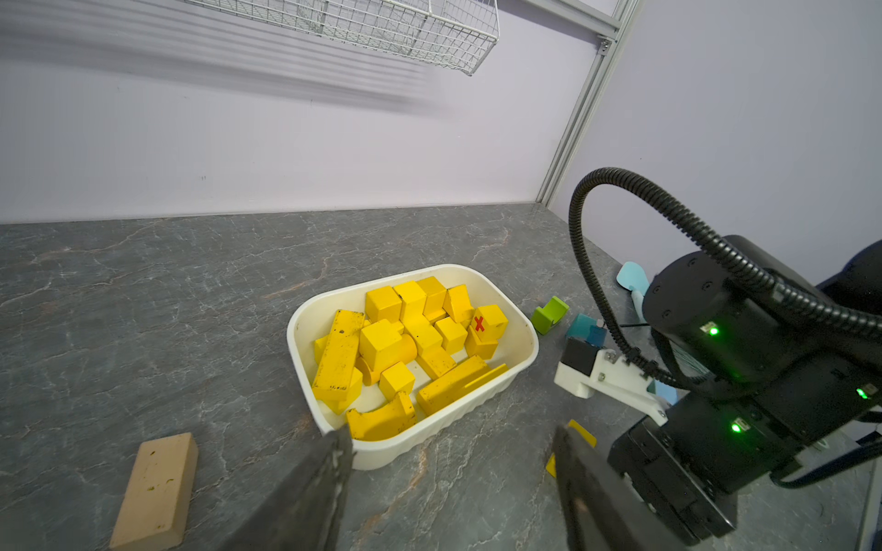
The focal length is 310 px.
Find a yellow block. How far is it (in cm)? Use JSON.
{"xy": [332, 379], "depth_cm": 27.3}
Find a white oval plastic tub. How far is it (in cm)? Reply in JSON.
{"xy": [310, 322], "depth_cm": 31.2}
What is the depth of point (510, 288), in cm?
52.6
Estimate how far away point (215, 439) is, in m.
0.259
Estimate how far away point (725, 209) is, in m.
0.587
